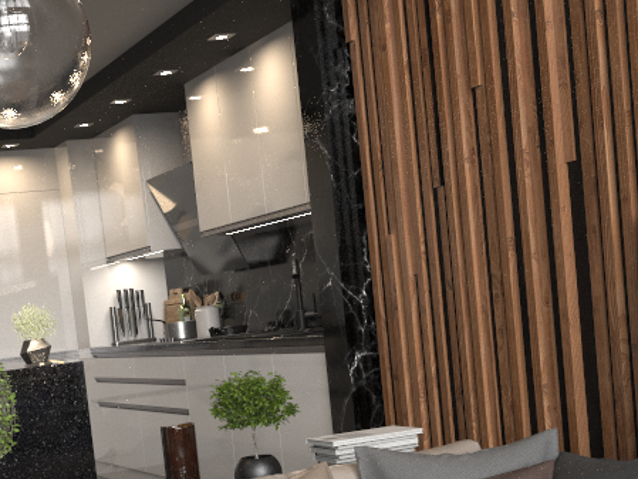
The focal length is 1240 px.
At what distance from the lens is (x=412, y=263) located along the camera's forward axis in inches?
192

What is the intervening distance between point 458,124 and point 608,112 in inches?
29.3

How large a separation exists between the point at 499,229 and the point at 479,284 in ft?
0.81

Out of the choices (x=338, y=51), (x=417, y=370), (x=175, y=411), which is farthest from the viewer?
(x=175, y=411)

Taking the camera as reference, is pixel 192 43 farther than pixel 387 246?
Yes

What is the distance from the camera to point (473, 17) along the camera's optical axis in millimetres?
4429

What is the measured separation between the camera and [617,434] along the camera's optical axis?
12.9 ft

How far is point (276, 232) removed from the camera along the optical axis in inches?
277

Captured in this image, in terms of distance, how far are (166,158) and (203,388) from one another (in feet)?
5.93

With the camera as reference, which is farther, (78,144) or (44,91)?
(78,144)

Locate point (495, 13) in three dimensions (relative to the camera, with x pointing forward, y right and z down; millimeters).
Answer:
(4362, 565, -723)

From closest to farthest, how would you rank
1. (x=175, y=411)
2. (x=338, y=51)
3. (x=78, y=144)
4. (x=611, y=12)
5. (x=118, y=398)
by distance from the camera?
1. (x=611, y=12)
2. (x=338, y=51)
3. (x=175, y=411)
4. (x=118, y=398)
5. (x=78, y=144)

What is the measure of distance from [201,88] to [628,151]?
3.36 meters

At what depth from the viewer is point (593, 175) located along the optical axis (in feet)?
13.0

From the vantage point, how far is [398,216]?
193 inches

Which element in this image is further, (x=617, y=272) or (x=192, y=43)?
(x=192, y=43)

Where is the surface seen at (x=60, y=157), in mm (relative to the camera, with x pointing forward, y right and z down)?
(8567, -1768, -567)

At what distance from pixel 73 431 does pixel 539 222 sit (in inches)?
90.2

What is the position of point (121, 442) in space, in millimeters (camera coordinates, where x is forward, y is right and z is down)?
(7926, -1272, 1306)

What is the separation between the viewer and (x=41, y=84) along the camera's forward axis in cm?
175

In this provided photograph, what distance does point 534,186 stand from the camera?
4203 mm

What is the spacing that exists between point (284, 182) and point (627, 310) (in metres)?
2.41

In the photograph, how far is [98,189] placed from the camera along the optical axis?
8458mm
